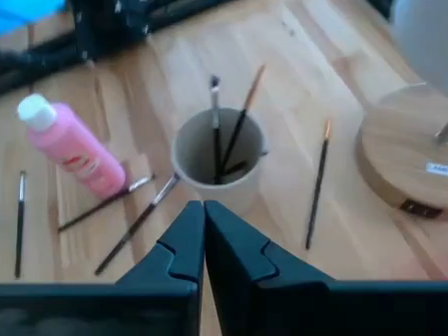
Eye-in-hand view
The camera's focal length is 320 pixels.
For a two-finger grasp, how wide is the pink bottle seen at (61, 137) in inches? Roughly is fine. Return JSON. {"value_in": 2}
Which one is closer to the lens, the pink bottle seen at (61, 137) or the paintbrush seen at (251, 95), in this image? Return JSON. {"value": "pink bottle"}
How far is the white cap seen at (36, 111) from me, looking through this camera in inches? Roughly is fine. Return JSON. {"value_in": 11}
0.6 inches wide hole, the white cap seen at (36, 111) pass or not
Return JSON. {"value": false}
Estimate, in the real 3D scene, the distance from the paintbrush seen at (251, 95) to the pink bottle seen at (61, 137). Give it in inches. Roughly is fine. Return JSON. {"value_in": 10}
